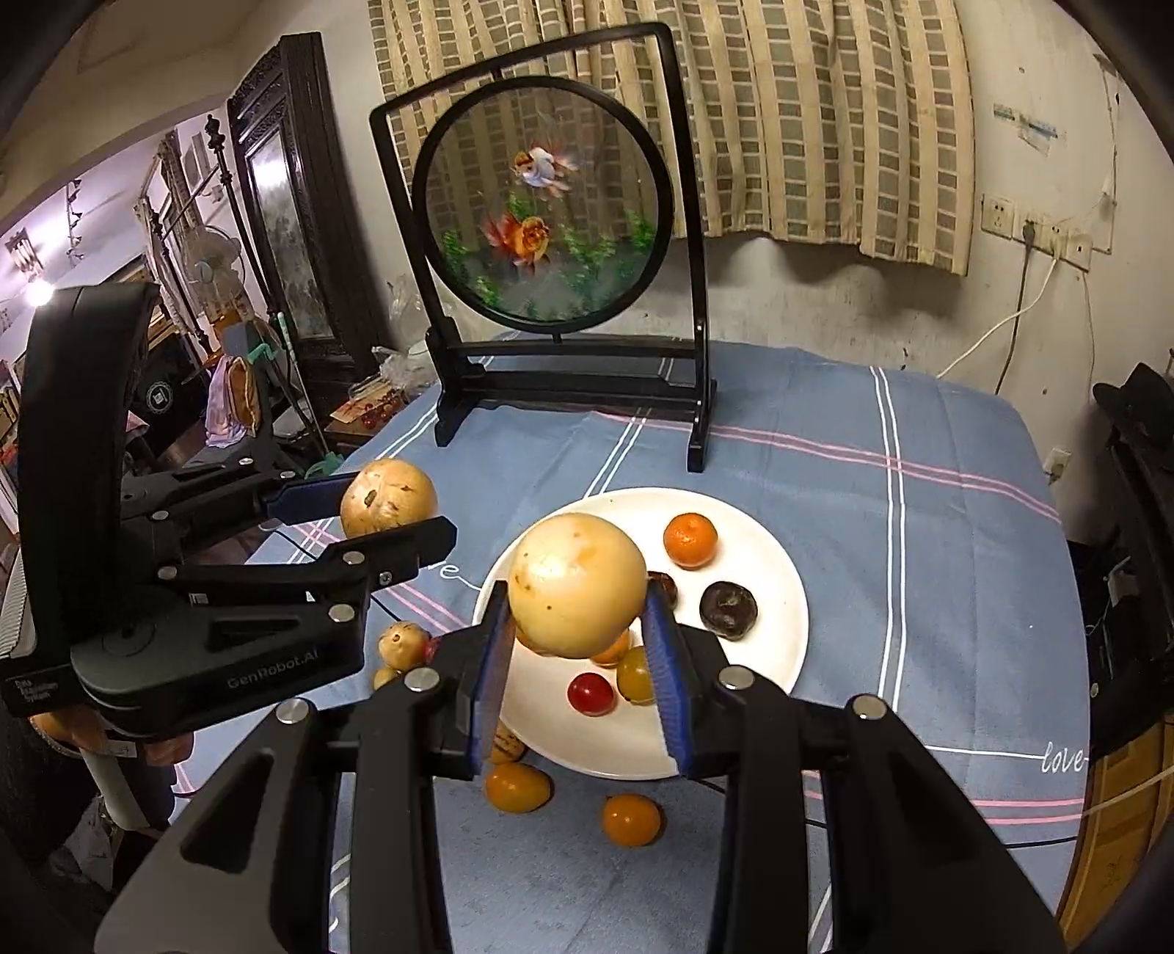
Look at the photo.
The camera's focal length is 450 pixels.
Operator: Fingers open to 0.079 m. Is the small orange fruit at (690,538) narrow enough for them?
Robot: Yes.
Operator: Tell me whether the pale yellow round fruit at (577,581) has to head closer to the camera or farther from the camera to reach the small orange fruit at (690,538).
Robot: farther
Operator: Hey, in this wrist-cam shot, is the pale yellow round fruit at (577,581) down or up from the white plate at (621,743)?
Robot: up
